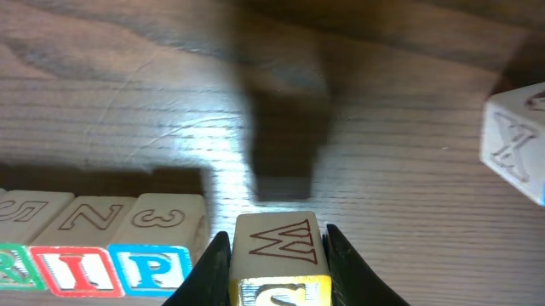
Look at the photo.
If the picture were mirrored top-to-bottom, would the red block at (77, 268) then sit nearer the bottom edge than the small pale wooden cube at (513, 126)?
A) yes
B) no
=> B)
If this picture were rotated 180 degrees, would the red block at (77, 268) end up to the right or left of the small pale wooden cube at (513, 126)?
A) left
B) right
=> B)
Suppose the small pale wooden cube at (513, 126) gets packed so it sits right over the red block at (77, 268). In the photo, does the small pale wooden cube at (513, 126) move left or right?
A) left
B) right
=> A)
